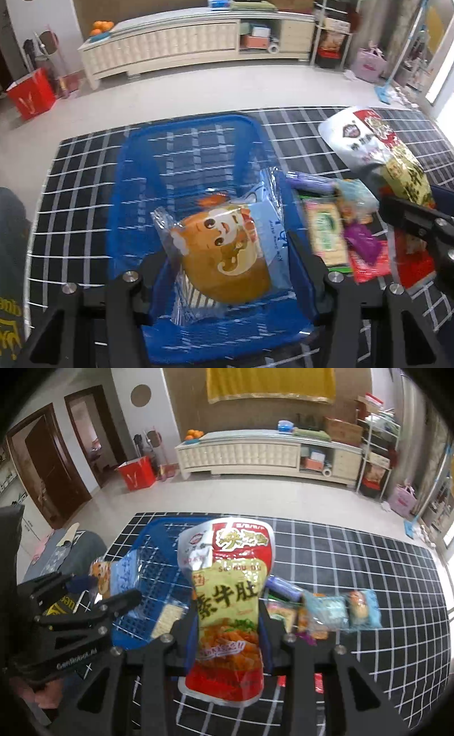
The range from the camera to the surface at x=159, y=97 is 1.20 m.
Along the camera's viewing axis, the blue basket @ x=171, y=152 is 0.27 m out.
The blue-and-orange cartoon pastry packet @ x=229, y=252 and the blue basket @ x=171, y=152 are 0.21 m apart.
